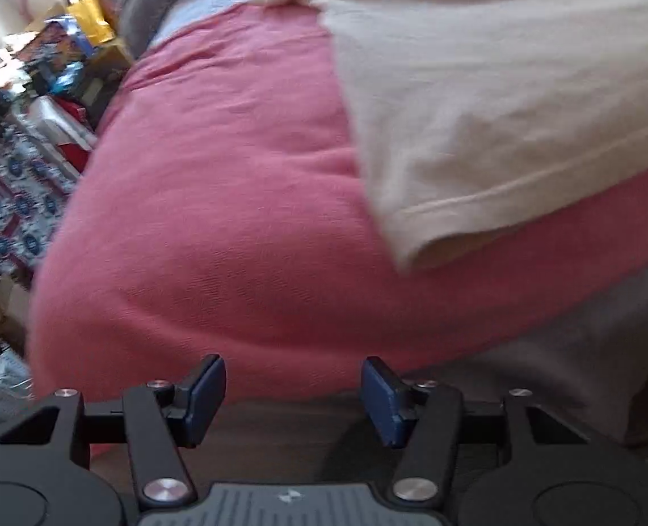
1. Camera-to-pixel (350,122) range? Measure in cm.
Approx. 20.8 centimetres.
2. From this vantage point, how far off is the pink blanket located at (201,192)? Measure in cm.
Approx. 20.9 centimetres.
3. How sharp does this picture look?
It is somewhat soft and blurry, especially in the cluttered background.
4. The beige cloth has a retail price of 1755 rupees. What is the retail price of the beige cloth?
1755 rupees
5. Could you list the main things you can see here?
Pink cloth, beige cloth, grey fabric, patterned fabric, background clutter, black gripper
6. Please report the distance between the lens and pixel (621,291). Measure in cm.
Approx. 13.4 centimetres.
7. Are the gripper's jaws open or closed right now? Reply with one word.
Open
